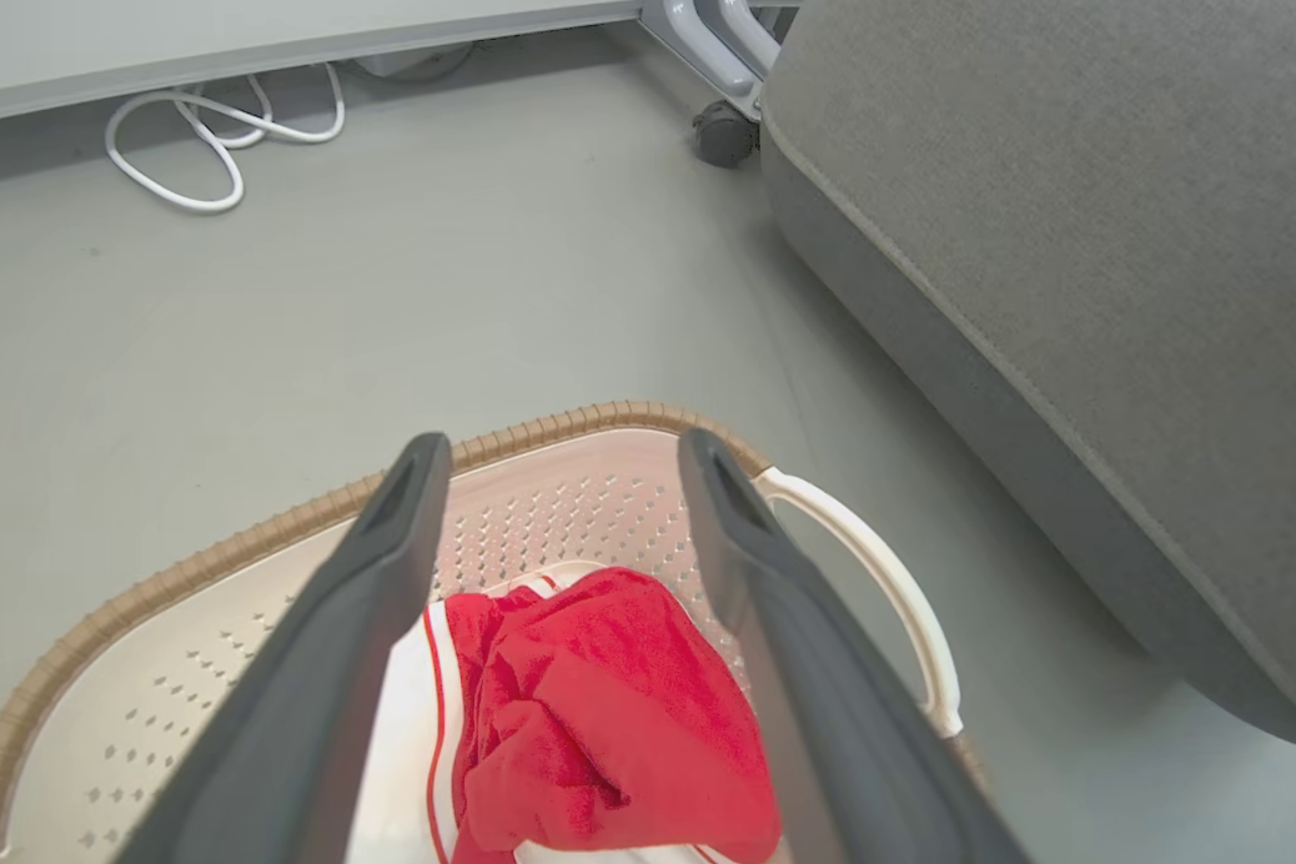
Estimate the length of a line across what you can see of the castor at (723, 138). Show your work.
Physical size ≈ 6.6 cm
Edges: (696, 117), (747, 157)
Apparent size = √((747 − 696)² + (157 − 117)²) = 65 px
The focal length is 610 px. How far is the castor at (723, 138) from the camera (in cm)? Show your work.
Distance = focal length × physical size ÷ apparent size = 610 × 6.6 ÷ 65 = 61.9 cm
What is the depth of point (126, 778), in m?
0.212
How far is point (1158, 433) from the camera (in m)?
0.304
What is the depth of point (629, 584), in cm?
32.1
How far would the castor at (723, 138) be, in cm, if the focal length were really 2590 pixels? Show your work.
Distance = focal length × physical size ÷ apparent size = 2590 × 6.6 ÷ 65 = 263.0 cm
